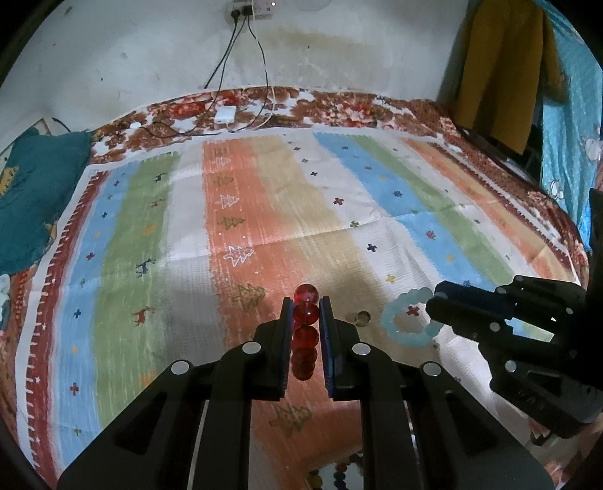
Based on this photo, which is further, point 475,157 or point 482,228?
point 475,157

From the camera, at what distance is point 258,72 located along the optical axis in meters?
0.723

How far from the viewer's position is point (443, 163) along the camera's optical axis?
66.3 centimetres

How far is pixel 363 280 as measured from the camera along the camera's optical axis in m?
0.305

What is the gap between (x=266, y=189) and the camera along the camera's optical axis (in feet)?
1.391

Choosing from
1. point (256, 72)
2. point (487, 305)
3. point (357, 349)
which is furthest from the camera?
point (256, 72)

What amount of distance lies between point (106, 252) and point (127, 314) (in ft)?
0.468

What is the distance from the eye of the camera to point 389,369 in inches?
2.58

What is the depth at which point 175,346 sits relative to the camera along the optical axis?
21.2cm

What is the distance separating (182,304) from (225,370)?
22.4 centimetres

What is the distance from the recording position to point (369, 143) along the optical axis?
0.652 meters

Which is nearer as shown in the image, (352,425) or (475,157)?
(352,425)

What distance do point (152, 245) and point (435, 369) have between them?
373 millimetres

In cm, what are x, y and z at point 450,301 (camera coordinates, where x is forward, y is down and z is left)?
(12.2, 3.3, -9.1)

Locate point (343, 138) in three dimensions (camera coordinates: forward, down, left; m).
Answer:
(0.645, -0.338, -0.117)

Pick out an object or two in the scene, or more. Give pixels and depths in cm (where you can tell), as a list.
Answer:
- blue bracelet (409, 320)
- red bead bracelet (305, 332)
- teal pillow (34, 196)
- white charger (225, 114): 67.2 cm
- striped cloth (264, 211): 37.9 cm

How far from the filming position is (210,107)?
2.278 feet

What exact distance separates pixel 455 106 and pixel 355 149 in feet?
2.788
